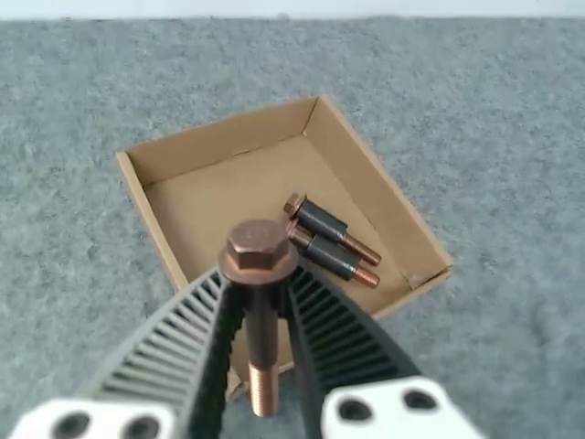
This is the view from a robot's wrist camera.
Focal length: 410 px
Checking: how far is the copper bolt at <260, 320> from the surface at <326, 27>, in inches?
My estimate is 16.2 in.
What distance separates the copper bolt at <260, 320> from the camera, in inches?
The camera is 4.7 in from the copper bolt at <260, 320>.
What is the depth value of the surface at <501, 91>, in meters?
About 0.441 m.
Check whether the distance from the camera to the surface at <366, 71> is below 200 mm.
Nope.
